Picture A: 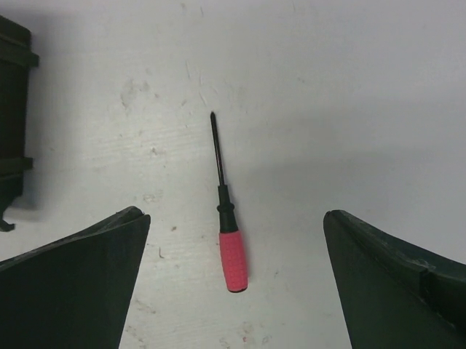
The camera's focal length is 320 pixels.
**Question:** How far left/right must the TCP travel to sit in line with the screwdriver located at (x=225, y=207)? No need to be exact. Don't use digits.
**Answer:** Left eleven millimetres

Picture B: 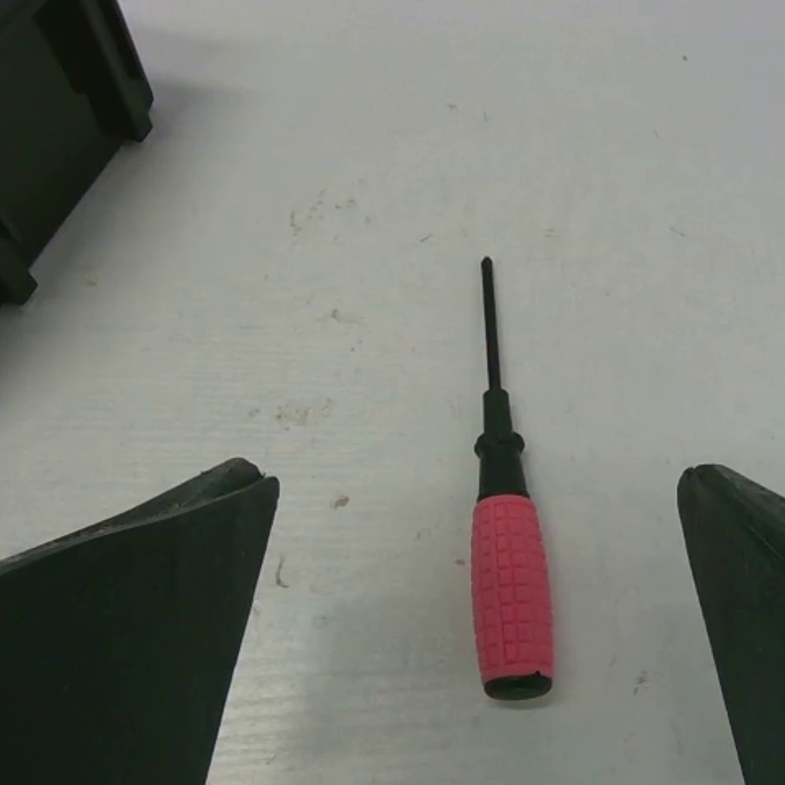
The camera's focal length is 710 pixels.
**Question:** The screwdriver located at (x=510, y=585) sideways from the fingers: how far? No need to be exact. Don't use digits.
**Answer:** Right nine millimetres

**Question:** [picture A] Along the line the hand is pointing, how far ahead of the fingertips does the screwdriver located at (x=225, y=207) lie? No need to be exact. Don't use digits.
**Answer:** Seventy-seven millimetres

